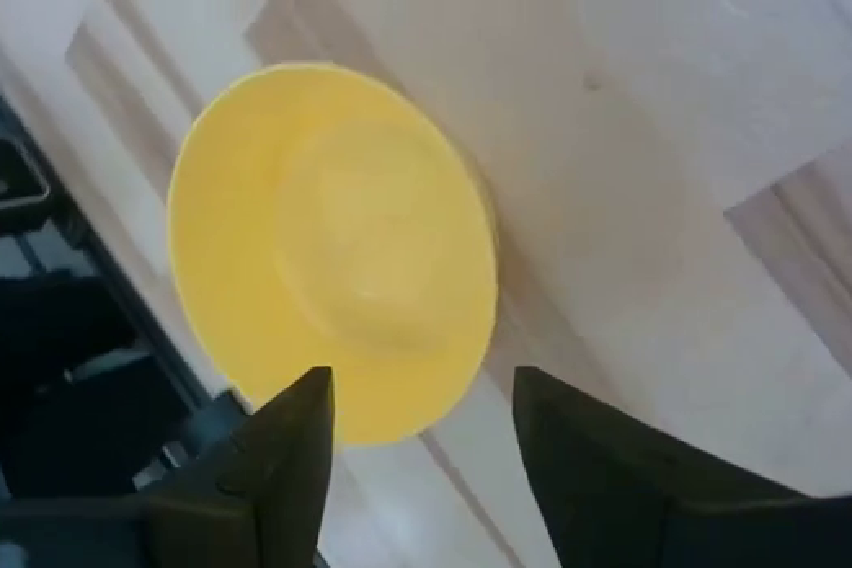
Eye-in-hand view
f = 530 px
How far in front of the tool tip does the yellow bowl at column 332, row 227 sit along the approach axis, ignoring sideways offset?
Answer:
10.3 cm
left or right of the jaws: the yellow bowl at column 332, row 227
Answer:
left
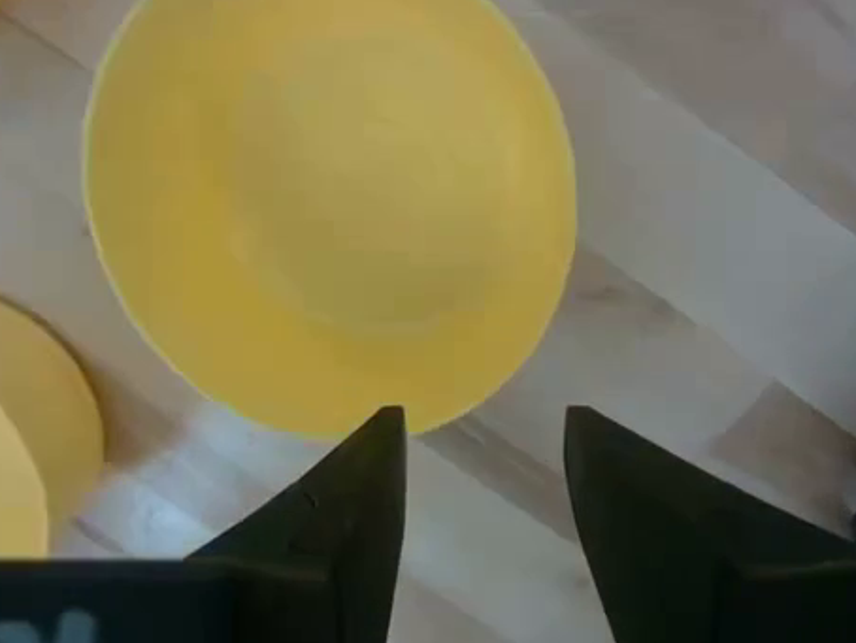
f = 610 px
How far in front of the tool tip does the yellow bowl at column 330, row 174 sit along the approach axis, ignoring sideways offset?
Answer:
9.4 cm
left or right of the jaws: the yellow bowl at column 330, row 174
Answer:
left
